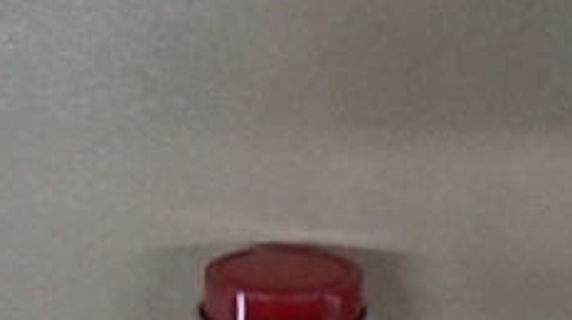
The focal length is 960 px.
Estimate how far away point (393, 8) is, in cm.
14.5
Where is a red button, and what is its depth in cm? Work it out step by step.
Position in the image: (277, 289)
Opposite edges: (205, 291), (361, 291)
Size in pixels = 361 − 205 = 156 px
True size ≈ 2.2 cm
Distance from the camera = focal length × true size ÷ size in pixels = 960 × 2.2 ÷ 156 = 13.5 cm
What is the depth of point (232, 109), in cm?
14.8
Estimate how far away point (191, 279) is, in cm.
15.6
